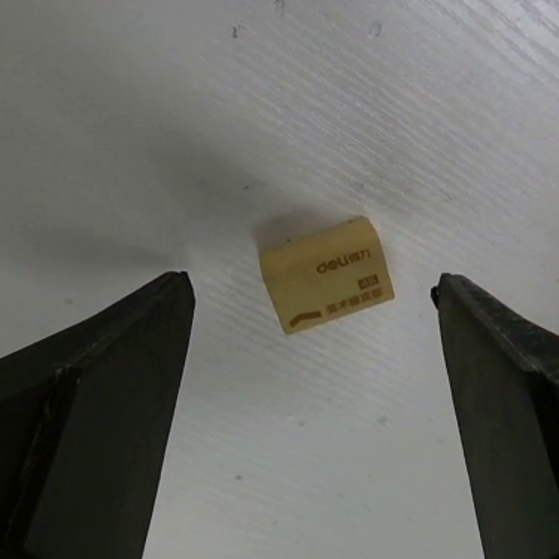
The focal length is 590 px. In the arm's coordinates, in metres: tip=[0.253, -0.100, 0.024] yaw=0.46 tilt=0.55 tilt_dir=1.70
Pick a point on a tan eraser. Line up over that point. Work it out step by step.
Tan eraser: at (327, 276)
Going straight down, the gripper lands at: (310, 276)
Error right in the image ≈ 0.004 m
Error up in the image ≈ -0.001 m
Image right, in the arm's axes = (cos(yaw), sin(yaw)) = (cos(0.46), sin(0.46)) = (0.896, 0.444)
Image up, in the arm's axes = (-sin(yaw), cos(yaw)) = (-0.444, 0.896)
Move = error right × image right + error up × image up = 0.004 × (0.896, 0.444) + (-0.001) × (-0.444, 0.896) = (0.004, 0.001) m
New position = tip + move = (0.253, -0.100) + (0.004, 0.001) = (0.257, -0.099) m
Length of the move = √(0.004² + 0.001²) = 0.004 m
Already lined up (within 0.02 m)? 0.004 < 0.02, so yes
